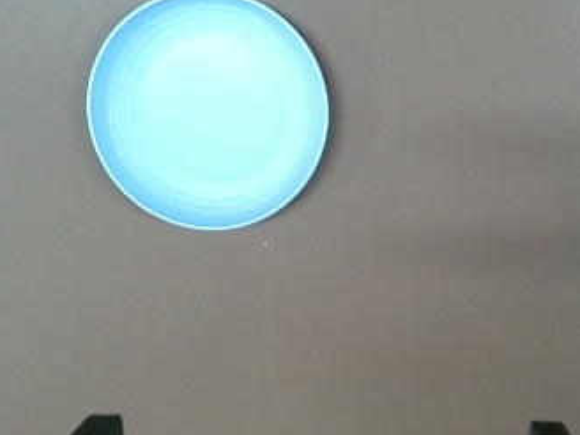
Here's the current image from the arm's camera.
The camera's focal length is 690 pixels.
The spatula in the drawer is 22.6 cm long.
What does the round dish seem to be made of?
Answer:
Plastic or glazed ceramic
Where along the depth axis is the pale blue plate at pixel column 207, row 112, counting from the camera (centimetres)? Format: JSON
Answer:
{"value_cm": 59.5}
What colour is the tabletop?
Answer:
Greyish brown
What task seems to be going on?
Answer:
The gripper seems to be positioned above a table with a plate on it, but the exact task isn't clear.
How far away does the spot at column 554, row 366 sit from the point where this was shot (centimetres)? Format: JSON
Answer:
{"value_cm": 62.3}
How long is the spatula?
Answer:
22.6 cm
